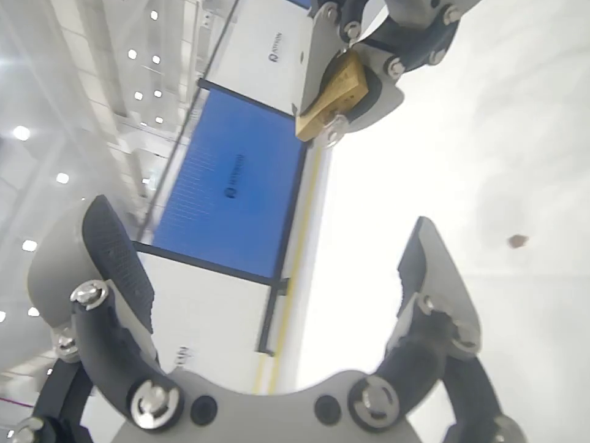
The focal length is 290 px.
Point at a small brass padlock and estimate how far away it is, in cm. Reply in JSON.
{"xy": [334, 94], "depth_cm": 14.5}
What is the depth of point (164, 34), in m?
5.362
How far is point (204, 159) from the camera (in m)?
2.307
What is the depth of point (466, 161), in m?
0.292
